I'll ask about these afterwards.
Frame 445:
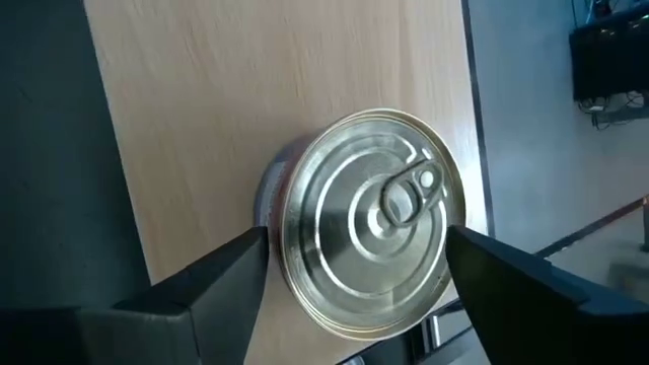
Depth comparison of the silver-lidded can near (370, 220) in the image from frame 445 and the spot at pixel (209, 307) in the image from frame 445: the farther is the silver-lidded can near (370, 220) in the image from frame 445.
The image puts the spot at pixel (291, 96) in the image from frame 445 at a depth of 14.9 centimetres.
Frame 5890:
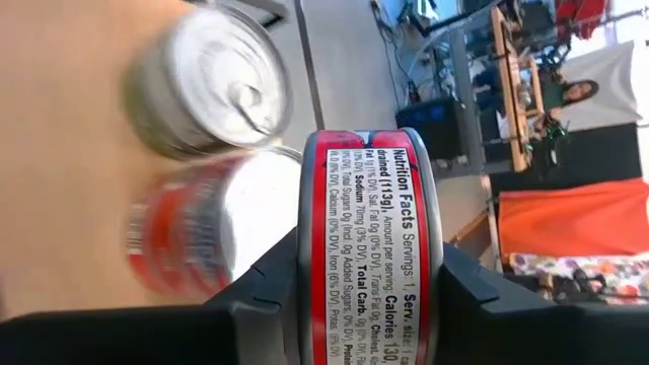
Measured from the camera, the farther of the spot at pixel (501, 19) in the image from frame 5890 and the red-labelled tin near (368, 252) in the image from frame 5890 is the spot at pixel (501, 19) in the image from frame 5890.
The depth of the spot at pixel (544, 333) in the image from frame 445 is 6.4 centimetres.
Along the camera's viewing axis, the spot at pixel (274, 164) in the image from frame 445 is 14.5 centimetres out.
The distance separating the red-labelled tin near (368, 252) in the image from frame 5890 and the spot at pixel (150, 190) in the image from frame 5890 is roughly 17.7 centimetres.
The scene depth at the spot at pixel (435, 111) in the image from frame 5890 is 252.6 centimetres.
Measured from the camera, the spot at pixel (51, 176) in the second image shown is 16.5 centimetres away.
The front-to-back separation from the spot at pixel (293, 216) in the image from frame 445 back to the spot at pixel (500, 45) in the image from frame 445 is 167.3 centimetres.
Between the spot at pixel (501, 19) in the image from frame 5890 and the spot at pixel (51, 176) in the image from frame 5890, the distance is 287.4 centimetres.
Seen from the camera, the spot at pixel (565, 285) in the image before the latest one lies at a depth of 6.5 centimetres.
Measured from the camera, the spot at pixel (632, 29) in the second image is 298.4 centimetres away.
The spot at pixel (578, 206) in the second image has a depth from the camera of 376.7 centimetres.
